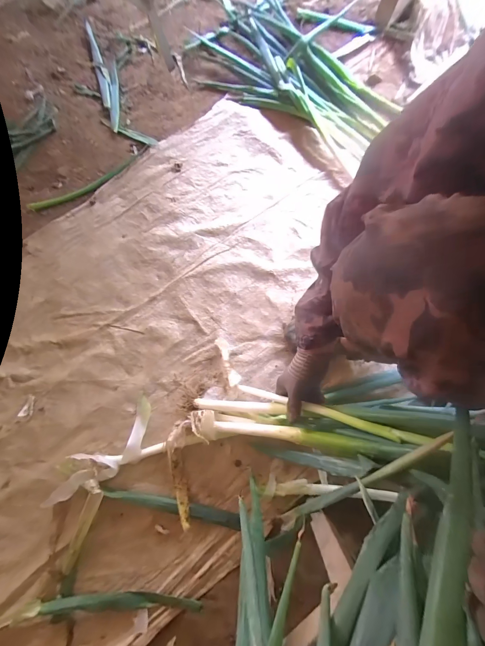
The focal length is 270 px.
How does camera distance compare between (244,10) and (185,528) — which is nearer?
(185,528)

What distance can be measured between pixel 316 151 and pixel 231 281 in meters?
0.487

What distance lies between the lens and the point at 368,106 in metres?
0.809

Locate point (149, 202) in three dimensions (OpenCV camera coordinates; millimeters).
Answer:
(-264, -342, 771)

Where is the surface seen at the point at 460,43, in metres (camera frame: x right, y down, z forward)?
(0.688, -0.882, 0.857)

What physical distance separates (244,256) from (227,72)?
65.4cm

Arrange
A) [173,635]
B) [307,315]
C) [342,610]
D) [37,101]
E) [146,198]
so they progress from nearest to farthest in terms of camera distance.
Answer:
[342,610] → [307,315] → [173,635] → [146,198] → [37,101]

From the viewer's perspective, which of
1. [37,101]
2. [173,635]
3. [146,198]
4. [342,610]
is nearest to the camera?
[342,610]

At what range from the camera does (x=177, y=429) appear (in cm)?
56.9

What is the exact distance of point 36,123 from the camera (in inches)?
34.27

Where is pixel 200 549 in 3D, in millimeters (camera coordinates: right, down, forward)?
(-83, 448, 537)

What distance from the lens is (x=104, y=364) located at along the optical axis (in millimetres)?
654

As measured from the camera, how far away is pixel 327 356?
45.4cm

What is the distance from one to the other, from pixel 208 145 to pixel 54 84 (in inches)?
23.80

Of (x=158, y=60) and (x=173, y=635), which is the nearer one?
(x=173, y=635)

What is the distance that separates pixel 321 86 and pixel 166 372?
0.936m

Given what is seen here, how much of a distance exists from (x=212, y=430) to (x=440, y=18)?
1.307 m

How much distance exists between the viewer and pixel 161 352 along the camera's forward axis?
659mm

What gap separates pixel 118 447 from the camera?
60.1cm

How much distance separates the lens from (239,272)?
706 mm

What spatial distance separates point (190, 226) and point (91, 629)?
887mm

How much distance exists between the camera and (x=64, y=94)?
0.905 metres

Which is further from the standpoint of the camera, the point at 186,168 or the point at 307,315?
the point at 186,168
